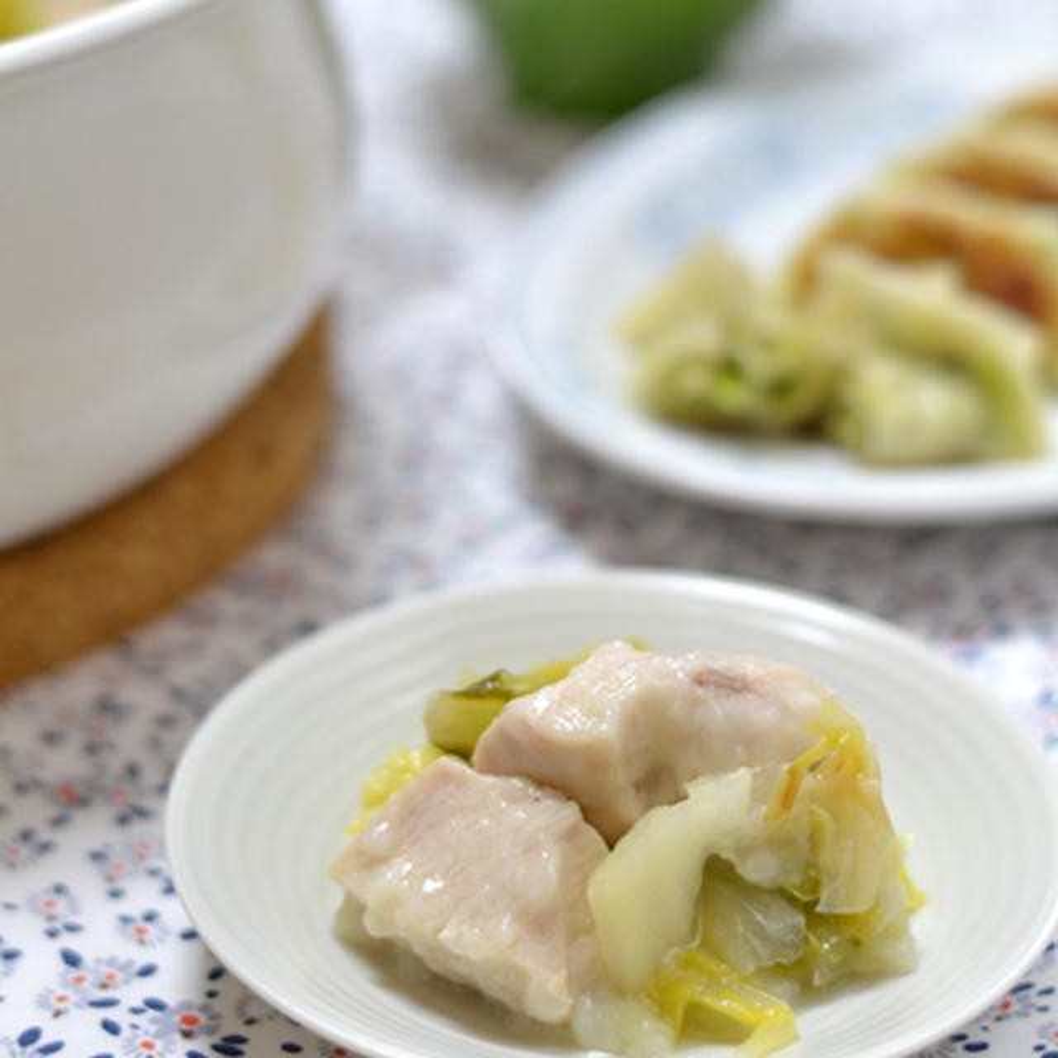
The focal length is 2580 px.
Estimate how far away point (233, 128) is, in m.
0.559
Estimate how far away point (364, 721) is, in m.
0.519
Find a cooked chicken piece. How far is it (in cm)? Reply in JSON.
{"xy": [650, 726], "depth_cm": 45.2}
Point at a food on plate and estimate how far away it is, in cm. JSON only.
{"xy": [643, 848], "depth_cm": 44.0}
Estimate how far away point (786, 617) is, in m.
0.531
